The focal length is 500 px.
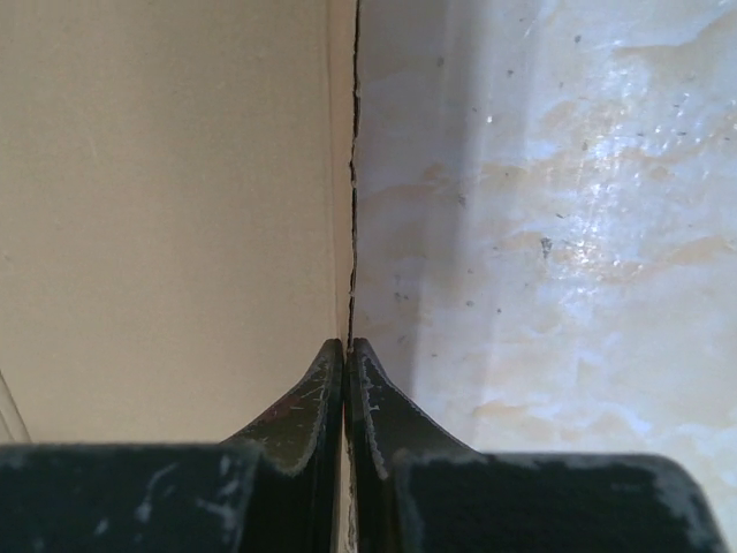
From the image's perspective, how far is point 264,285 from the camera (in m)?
0.187

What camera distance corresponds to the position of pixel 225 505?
3.1 centimetres

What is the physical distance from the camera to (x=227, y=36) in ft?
0.490

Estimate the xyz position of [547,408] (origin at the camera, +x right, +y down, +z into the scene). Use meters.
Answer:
(0.067, 0.049, 0.186)

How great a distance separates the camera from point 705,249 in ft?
0.483

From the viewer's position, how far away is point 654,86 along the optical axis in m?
0.131

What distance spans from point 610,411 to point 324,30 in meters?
0.161

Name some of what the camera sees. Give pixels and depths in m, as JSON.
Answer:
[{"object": "paper box", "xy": [127, 207], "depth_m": 0.185}]

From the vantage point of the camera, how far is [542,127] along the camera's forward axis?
142 mm

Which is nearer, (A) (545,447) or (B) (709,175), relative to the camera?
(B) (709,175)

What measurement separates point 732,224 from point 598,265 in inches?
1.46

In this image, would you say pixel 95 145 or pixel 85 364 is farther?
pixel 85 364

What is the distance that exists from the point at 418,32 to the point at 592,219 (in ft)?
0.245

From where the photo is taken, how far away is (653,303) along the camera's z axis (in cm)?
15.8

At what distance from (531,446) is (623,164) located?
0.369ft

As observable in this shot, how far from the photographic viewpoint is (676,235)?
0.147m

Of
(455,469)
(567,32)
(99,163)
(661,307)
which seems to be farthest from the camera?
(99,163)

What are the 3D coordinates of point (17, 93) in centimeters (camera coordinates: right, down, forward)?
(-12.4, -6.5, 17.3)
